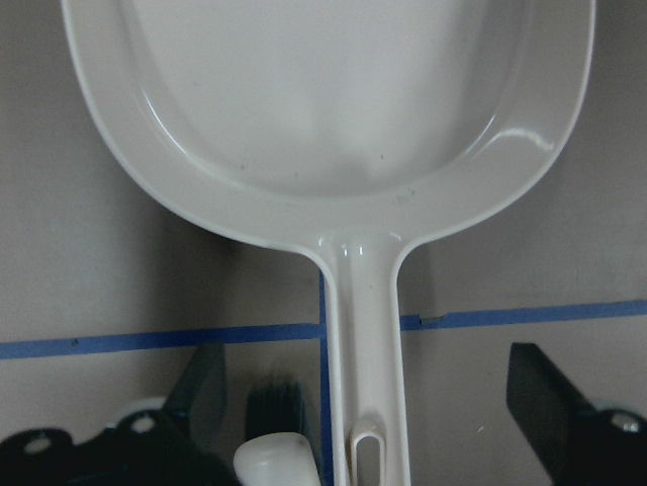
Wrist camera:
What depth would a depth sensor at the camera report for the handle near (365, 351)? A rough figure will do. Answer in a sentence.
The distance between the lens and the handle near (365, 351) is 20 cm.
